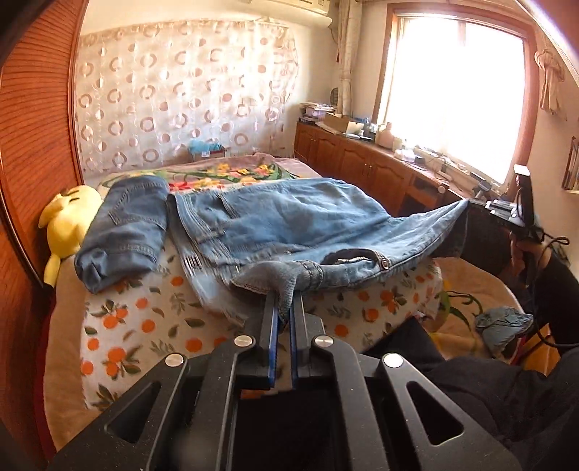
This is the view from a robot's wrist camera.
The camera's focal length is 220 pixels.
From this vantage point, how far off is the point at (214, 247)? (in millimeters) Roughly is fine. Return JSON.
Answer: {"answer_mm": 323}
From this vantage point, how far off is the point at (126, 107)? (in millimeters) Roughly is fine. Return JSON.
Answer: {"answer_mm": 1247}
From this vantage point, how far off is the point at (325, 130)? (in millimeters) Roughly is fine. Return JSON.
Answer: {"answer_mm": 1788}
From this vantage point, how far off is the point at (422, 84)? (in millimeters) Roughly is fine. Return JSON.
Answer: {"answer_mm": 1199}
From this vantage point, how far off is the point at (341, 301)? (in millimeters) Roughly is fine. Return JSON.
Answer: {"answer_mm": 291}
